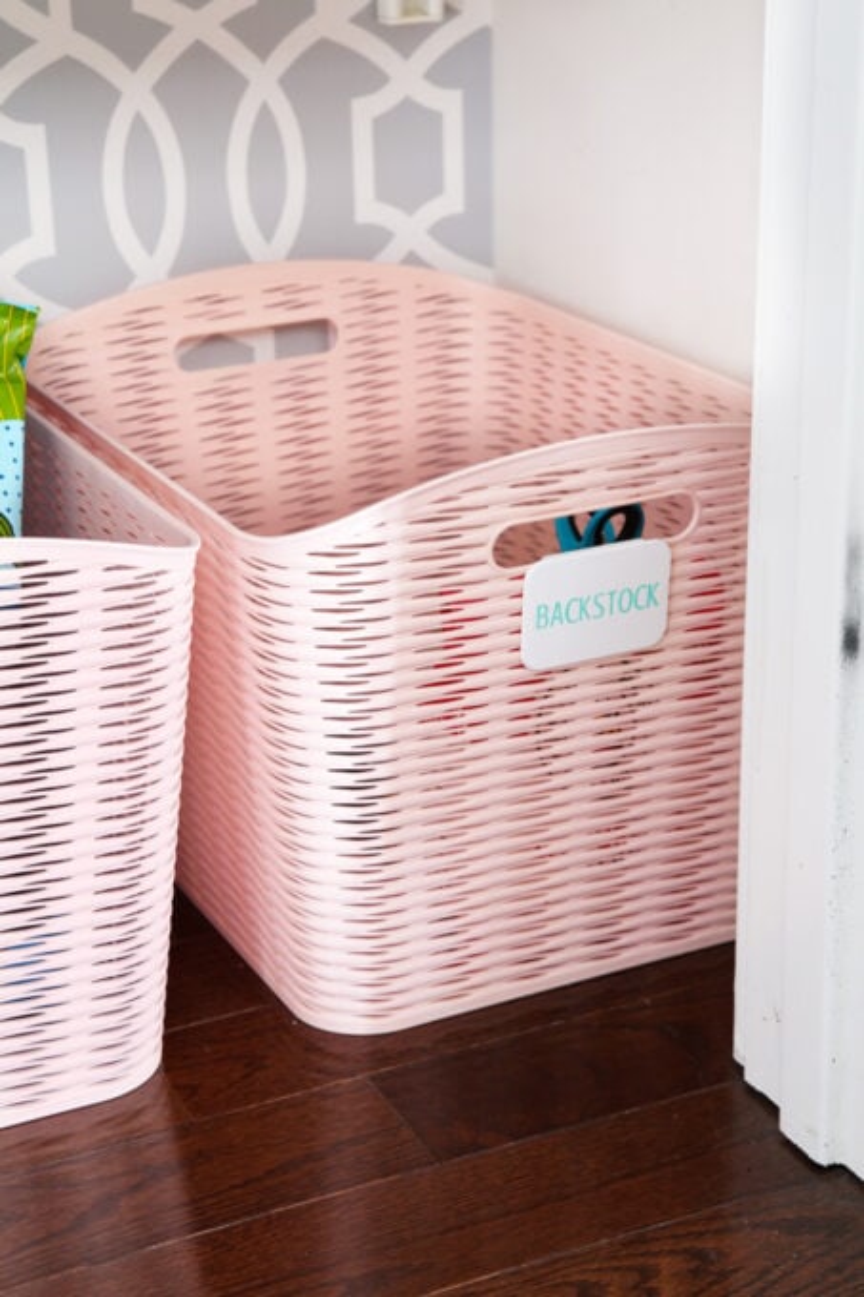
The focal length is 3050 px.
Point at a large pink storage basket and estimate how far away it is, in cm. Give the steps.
Pixel: (414, 628)
Endpoints: (294, 267), (557, 983)
Apparent span = sqrt((557 - 294)^2 + (983 - 267)^2) = 763 px
Real span: about 35.6 cm
Depth = focal length * real span / apparent span = 3050 * 35.6 / 763 = 142.3 cm
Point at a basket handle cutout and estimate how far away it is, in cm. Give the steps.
Pixel: (548, 542)
Endpoints: (493, 548), (697, 508)
Apparent span = sqrt((697 - 493)^2 + (548 - 508)^2) = 208 px
Real span: about 11.4 cm
Depth = focal length * real span / apparent span = 3050 * 11.4 / 208 = 167.2 cm
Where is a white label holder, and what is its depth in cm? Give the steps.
Pixel: (596, 603)
Endpoints: (521, 641), (670, 567)
Apparent span = sqrt((670 - 521)^2 + (641 - 567)^2) = 166 px
Real span: about 7.5 cm
Depth = focal length * real span / apparent span = 3050 * 7.5 / 166 = 137.8 cm
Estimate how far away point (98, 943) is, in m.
1.340
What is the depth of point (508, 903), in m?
1.421
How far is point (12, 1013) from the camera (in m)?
1.337
